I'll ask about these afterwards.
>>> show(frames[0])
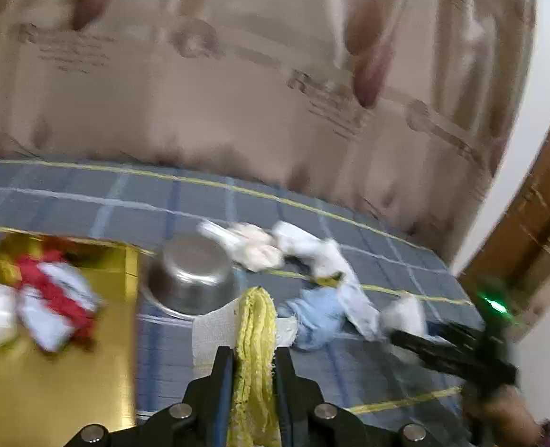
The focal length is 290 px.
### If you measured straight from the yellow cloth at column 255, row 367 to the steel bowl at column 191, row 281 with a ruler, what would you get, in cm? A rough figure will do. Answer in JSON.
{"answer_cm": 21}

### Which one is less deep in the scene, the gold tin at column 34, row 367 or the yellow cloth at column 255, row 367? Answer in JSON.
{"answer": "yellow cloth"}

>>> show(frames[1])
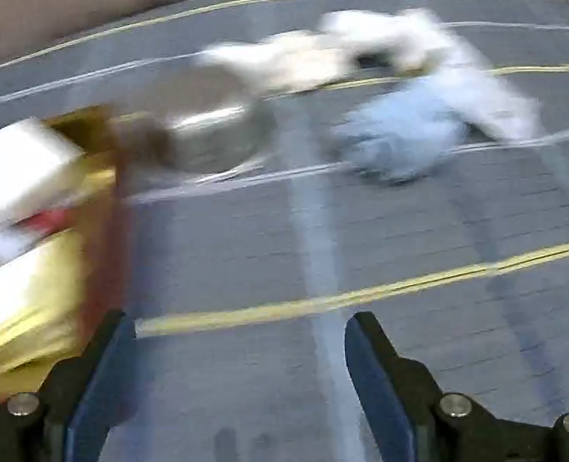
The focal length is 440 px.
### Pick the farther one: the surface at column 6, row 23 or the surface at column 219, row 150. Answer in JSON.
{"answer": "surface at column 6, row 23"}

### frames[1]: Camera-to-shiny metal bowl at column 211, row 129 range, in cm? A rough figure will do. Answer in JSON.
{"answer_cm": 31}

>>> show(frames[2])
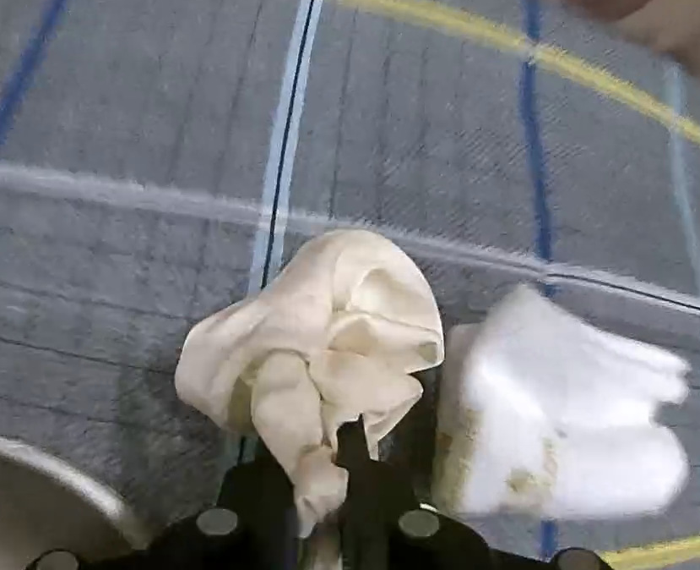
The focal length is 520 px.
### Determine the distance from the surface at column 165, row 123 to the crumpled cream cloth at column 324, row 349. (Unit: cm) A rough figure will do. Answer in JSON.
{"answer_cm": 8}

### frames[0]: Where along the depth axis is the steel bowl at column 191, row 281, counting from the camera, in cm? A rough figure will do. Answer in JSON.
{"answer_cm": 30}

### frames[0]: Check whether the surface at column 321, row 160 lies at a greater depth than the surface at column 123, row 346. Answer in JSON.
{"answer": true}

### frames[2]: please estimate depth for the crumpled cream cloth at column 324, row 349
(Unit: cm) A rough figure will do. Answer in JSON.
{"answer_cm": 12}

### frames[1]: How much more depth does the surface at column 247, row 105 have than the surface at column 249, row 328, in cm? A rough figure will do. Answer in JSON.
{"answer_cm": 7}

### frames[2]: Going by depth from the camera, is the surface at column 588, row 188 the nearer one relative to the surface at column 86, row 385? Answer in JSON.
{"answer": false}

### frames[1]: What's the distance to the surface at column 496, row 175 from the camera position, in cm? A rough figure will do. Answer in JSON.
{"answer_cm": 29}

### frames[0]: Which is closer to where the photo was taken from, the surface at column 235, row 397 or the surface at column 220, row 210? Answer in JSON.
{"answer": "surface at column 235, row 397"}

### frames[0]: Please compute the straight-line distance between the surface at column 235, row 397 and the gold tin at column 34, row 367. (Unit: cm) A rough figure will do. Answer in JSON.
{"answer_cm": 23}

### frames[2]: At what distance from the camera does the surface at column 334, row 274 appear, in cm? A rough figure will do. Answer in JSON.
{"answer_cm": 12}

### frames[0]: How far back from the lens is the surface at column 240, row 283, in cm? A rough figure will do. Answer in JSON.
{"answer_cm": 38}

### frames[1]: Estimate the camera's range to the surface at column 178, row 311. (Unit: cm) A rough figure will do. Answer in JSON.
{"answer_cm": 25}

